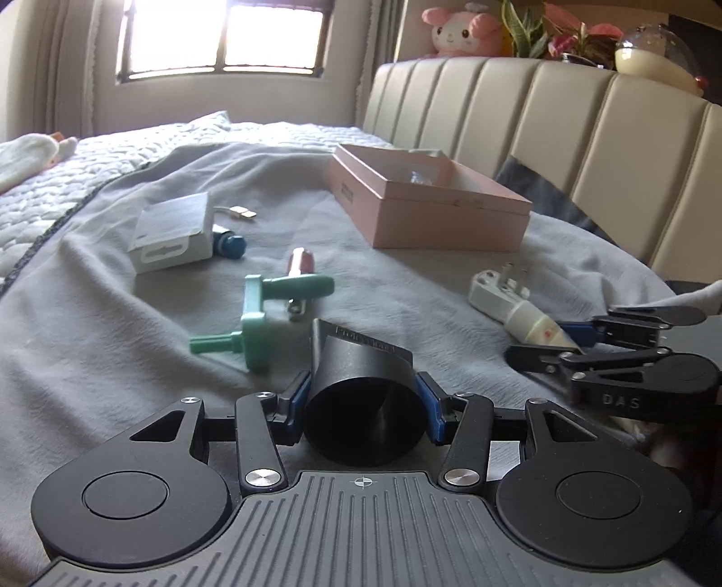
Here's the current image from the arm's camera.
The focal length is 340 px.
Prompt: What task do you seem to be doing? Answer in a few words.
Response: Picking up small objects

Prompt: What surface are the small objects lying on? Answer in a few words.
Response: A grey blanket on a bed

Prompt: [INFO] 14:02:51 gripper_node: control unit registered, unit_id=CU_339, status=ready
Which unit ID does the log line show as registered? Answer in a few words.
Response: CU_339

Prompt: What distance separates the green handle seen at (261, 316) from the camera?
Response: 16.9 centimeters

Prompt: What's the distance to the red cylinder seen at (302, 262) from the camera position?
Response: 24.8 centimeters

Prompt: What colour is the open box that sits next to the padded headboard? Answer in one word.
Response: Pink

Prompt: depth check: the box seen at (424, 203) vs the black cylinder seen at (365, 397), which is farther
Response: the box

